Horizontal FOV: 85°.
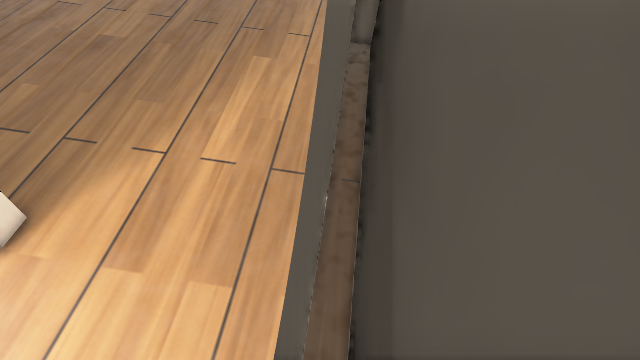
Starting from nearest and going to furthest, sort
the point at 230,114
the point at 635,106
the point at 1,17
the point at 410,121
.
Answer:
1. the point at 635,106
2. the point at 410,121
3. the point at 230,114
4. the point at 1,17

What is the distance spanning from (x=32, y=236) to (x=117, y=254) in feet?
0.603

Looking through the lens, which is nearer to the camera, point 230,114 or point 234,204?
point 234,204

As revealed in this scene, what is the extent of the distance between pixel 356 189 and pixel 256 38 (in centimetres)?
76.1

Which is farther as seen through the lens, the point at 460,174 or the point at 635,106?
the point at 460,174

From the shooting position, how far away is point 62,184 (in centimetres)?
79.8

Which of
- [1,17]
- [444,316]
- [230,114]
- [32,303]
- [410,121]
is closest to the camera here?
[444,316]

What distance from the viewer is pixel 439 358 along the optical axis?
0.202 m

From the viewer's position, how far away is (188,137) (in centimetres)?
92.5

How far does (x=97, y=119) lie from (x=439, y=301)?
1023mm

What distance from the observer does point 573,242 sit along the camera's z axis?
0.109 meters

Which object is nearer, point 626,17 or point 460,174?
point 626,17

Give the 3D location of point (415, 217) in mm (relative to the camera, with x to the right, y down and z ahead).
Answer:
(83, 33, 302)

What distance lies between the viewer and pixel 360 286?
1.940ft

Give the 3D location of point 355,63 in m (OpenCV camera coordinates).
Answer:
(0.124, -0.408, 1.219)

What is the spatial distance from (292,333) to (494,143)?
167 mm

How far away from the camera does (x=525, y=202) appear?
139mm

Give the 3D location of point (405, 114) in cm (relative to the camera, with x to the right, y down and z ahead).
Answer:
(10.3, -7.9, 41.9)

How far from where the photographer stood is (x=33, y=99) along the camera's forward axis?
3.201 feet

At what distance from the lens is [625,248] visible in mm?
90

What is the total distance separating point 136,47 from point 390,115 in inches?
40.73

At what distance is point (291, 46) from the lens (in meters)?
1.260

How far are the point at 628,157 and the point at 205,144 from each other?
909 millimetres
